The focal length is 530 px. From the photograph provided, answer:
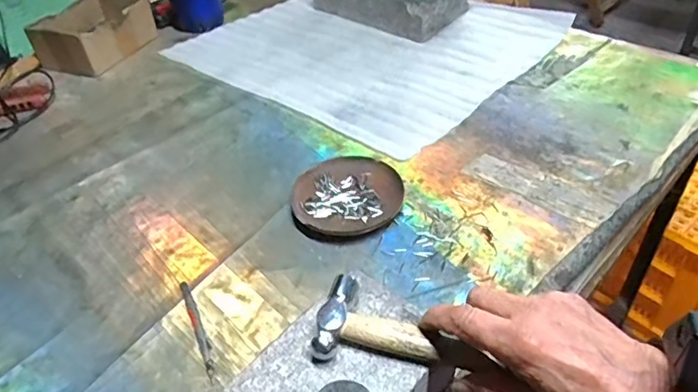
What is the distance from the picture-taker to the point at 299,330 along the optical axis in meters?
0.369

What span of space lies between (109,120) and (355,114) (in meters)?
0.334

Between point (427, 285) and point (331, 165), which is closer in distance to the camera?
point (427, 285)

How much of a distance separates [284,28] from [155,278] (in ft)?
1.795

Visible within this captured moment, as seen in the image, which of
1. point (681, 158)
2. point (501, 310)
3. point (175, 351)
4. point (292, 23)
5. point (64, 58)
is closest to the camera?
point (501, 310)

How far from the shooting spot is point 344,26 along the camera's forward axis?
0.890 metres

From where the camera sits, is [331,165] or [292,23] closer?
[331,165]

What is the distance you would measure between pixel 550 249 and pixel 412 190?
0.489 feet

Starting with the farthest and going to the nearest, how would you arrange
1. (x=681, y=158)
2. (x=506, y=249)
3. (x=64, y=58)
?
(x=64, y=58) → (x=681, y=158) → (x=506, y=249)

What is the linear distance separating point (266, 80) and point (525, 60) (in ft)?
1.219

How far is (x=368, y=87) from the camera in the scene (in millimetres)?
721

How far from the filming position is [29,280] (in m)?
0.509

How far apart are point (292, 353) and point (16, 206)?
422 mm

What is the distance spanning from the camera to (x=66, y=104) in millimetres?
753

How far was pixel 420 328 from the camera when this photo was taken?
34.2 centimetres

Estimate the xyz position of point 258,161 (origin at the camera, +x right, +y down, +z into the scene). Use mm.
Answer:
(-107, -41, 626)

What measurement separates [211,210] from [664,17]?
81.05 inches

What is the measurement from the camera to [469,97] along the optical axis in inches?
26.83

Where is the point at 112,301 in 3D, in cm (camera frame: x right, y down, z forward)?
(-21.6, 9.6, 48.1)

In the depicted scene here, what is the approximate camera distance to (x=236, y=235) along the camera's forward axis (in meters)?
0.534

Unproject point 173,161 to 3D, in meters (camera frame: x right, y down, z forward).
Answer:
(-0.212, -0.041, 0.637)

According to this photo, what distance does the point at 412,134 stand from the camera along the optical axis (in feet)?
2.082
